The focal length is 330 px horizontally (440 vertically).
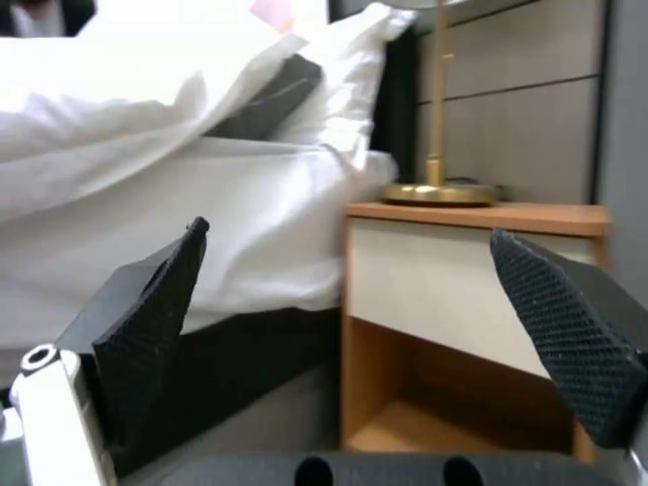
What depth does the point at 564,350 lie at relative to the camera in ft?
0.28

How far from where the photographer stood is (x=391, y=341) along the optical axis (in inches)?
29.95

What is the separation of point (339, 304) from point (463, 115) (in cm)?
42.4

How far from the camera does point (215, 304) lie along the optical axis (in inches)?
17.63

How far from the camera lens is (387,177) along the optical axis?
75.0cm

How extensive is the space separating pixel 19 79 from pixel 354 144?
0.51 meters

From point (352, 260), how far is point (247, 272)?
20.5 centimetres

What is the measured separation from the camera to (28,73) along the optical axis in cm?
27.0

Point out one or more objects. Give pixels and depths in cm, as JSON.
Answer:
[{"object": "nightstand", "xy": [466, 270], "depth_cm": 47.8}, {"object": "white bedding", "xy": [169, 203], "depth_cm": 40.2}]

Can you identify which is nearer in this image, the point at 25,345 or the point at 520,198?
the point at 25,345

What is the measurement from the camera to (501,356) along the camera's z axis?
0.46 m

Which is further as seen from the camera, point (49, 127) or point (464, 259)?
point (464, 259)

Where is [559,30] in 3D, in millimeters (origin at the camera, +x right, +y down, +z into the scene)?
(440, -300, 612)

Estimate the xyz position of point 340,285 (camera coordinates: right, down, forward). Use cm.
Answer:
(3.0, 6.2, 64.5)

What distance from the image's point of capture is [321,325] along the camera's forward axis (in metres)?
0.69

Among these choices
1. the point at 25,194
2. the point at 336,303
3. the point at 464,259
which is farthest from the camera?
the point at 336,303

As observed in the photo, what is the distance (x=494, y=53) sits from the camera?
0.68 meters

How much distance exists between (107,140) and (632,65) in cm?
77.8
